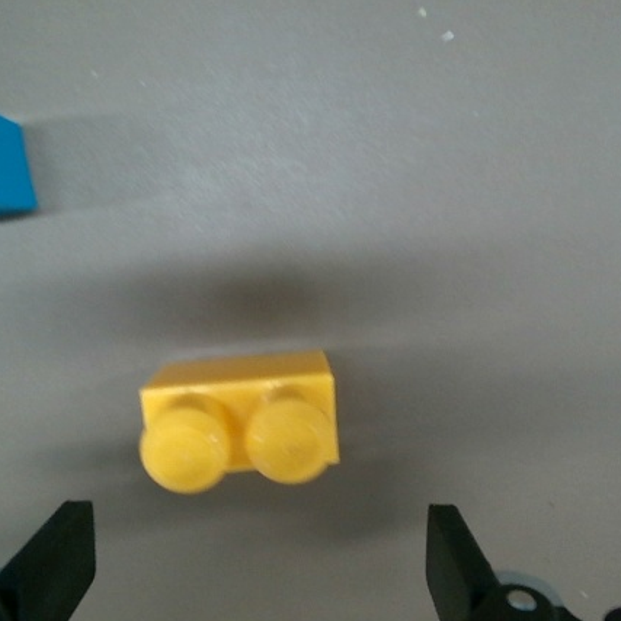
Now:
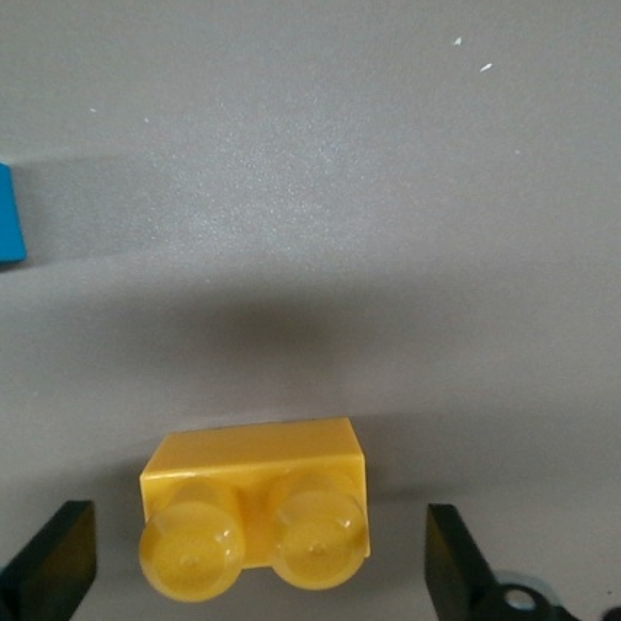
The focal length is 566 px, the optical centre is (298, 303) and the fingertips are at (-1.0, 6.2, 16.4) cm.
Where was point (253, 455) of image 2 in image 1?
[239, 378]
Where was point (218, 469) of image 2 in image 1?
[208, 387]
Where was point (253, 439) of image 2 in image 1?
[240, 367]
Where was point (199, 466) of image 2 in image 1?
[192, 385]
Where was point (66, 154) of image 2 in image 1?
[71, 114]
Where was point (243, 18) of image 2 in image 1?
out of view
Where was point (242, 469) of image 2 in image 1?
[229, 387]
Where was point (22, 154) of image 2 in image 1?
[32, 114]
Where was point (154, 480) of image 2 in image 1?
[153, 395]
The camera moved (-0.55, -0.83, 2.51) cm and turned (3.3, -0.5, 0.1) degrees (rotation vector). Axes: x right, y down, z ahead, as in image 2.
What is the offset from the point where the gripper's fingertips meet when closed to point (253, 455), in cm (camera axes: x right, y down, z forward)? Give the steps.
Same point in image 1: (239, 378)
Lens distortion: small
With the camera's turn undone = (239, 378) rotated by (-3.3, 0.5, -0.1) degrees = (244, 411)
Disparity in y = 411 − 455 = -44 px
Pixels from centre = 411 − 303 = 108 px
Depth = (focal length × move down − pixels from centre × move ahead) / disparity = (566 × (-0.83) − 108 × 2.51) / (-44) = (-469.78 − 271.08) / (-44) = -740.86 / (-44) = 16.8 cm
Right of the camera = (x − centre x) × depth / focal length = (253 − 298) × 16.8 / 566 = -1.3 cm
Down from the camera = (y − centre y) × depth / focal length = (455 − 303) × 16.8 / 566 = 4.5 cm
From the fingertips = (right, down, depth) − fingertips = (-1.3, 4.5, 16.8) − (-1.0, 6.2, 16.4) = (-0.3, -1.7, 0.4) cm
Between the fingers? maybe
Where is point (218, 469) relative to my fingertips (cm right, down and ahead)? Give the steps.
Same point in image 1: (208, 387)
Lens distortion: small
With the camera's turn undone = (208, 387) rotated by (-3.3, 0.5, -0.1) degrees = (212, 421)
Disparity in y = 421 − 469 = -48 px
Pixels from centre = 421 − 303 = 118 px
Depth = (focal length × move down − pixels from centre × move ahead) / disparity = (566 × (-0.83) − 118 × 2.51) / (-48) = (-469.78 − 296.18) / (-48) = -765.96 / (-48) = 16.0 cm
Right of the camera = (x − centre x) × depth / focal length = (218 − 298) × 16.0 / 566 = -2.3 cm
Down from the camera = (y − centre y) × depth / focal length = (469 − 303) × 16.0 / 566 = 4.7 cm
From the fingertips = (right, down, depth) − fingertips = (-2.3, 4.7, 16.0) − (-1.0, 6.2, 16.4) = (-1.3, -1.5, -0.4) cm
Between the fingers? maybe
